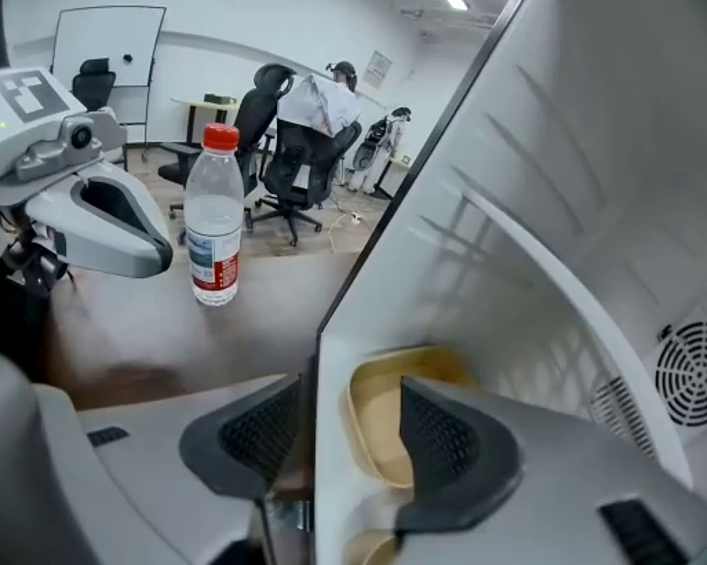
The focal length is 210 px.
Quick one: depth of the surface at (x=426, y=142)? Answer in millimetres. 125
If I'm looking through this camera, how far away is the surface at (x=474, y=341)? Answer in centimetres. 25.1
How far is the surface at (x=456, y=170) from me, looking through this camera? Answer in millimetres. 119
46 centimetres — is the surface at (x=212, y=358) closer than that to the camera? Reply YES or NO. YES
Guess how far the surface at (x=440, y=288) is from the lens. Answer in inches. 7.5
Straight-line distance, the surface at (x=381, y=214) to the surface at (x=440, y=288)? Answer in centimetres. 303.6
